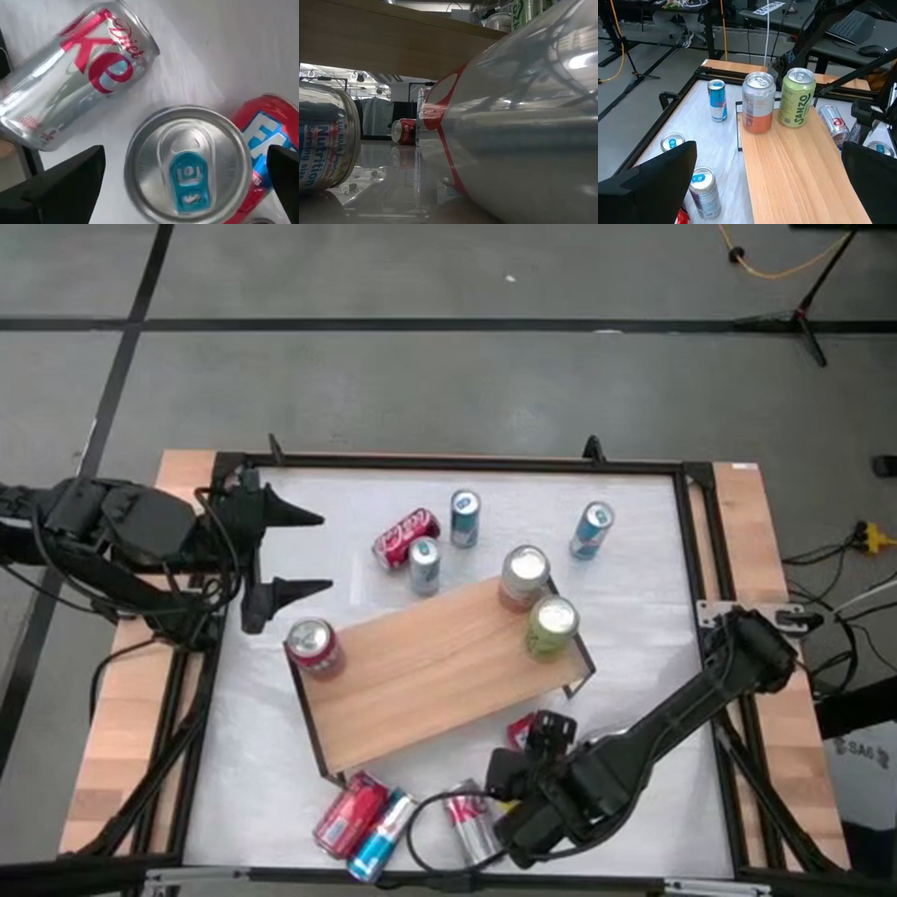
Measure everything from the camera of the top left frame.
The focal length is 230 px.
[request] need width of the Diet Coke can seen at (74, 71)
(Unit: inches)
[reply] 2.0 inches.
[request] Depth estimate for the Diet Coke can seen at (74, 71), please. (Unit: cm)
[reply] 15.3 centimeters.
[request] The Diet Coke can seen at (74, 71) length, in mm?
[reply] 120 millimeters.
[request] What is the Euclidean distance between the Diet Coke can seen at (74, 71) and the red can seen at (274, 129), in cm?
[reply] 14.4 centimeters.
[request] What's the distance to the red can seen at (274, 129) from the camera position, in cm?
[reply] 16.6 centimeters.
